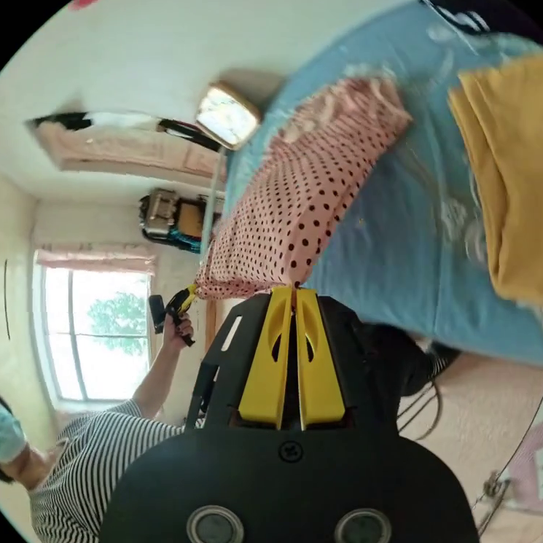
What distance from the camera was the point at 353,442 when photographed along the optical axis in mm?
40

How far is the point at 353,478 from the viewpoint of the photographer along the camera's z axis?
0.101 ft

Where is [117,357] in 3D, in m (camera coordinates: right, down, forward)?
(-2.961, 1.495, 3.087)

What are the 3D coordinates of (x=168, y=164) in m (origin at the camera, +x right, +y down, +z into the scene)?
(-1.284, -1.333, 2.227)

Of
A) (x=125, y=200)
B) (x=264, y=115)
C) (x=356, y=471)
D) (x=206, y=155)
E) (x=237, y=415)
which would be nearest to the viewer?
(x=356, y=471)

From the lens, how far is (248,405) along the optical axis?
2.31 inches

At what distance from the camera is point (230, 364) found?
0.072m

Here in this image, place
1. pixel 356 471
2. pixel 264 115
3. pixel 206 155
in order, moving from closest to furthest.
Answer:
pixel 356 471 → pixel 264 115 → pixel 206 155

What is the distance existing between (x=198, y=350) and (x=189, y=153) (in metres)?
3.095

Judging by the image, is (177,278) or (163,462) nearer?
(163,462)

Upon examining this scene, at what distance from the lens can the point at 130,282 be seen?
3.265 metres

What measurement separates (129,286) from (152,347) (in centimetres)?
115.3

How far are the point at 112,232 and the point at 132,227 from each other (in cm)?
37.1

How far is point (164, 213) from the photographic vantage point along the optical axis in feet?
8.703

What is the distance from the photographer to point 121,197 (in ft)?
9.164

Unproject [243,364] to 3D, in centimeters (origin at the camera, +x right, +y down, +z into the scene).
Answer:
(-1.1, 3.4, 7.2)

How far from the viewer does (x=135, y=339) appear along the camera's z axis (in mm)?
3268

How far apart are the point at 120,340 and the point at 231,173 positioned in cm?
360.3

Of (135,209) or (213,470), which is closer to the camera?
(213,470)

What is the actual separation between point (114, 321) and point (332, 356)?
14.127 ft

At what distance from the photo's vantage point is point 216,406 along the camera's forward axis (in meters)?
0.058

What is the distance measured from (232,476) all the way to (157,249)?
12.898 ft

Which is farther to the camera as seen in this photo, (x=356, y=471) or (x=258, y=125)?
(x=258, y=125)
